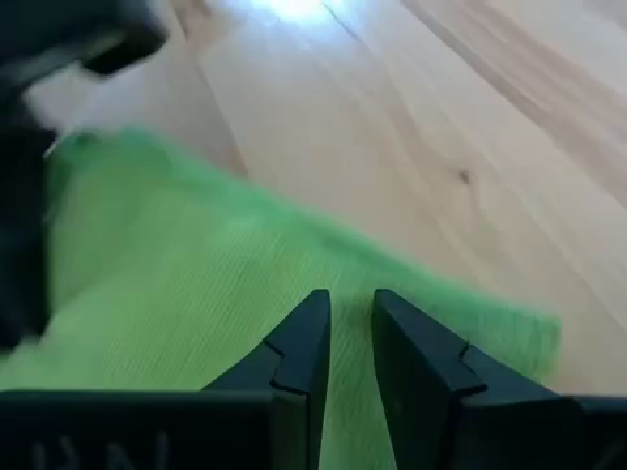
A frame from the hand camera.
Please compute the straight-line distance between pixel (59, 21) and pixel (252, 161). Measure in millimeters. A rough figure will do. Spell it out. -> Seventy-eight millimetres
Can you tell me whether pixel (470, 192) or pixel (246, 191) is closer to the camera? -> Pixel (470, 192)
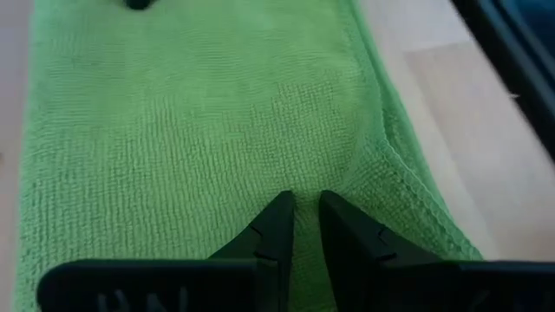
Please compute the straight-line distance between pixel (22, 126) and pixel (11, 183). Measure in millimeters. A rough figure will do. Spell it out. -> Twenty-six millimetres
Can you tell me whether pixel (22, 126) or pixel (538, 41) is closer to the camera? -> Pixel (22, 126)
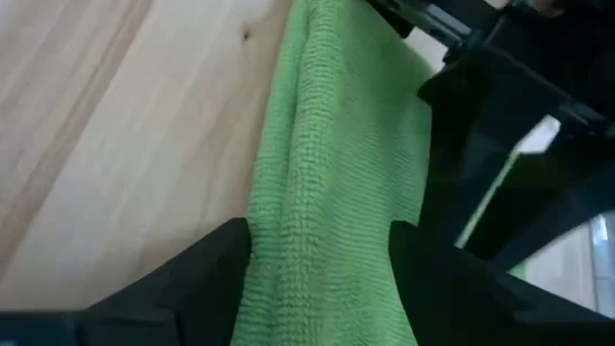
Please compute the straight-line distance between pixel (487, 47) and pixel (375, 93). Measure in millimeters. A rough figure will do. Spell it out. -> Forty-three millimetres
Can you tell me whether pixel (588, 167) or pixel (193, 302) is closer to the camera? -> Pixel (193, 302)
